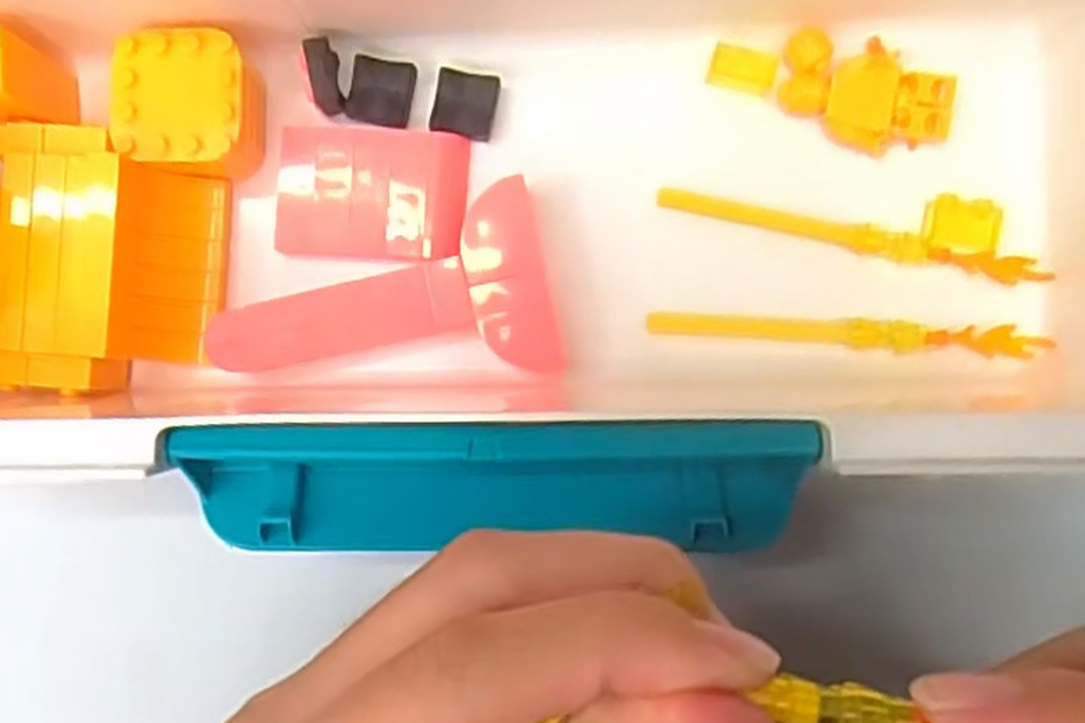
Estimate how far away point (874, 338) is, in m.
0.247
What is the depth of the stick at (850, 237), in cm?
25.0
